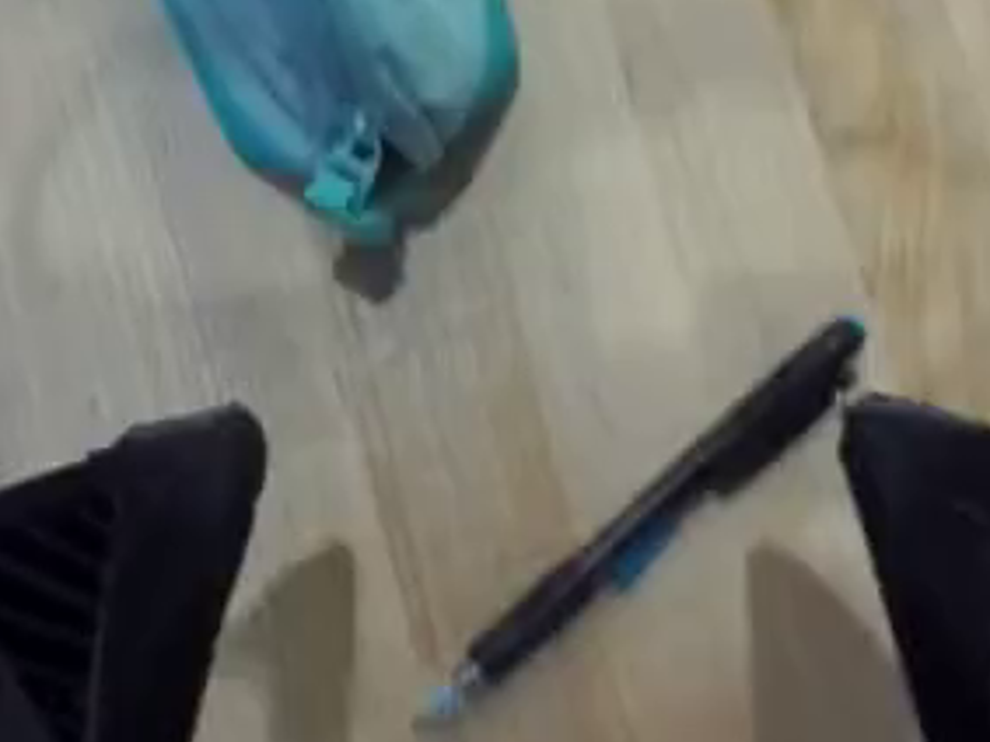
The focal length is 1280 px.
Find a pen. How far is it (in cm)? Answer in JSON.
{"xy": [764, 421], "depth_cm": 32.0}
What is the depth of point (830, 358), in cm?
32.3
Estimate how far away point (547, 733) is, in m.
0.308
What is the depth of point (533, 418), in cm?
32.2
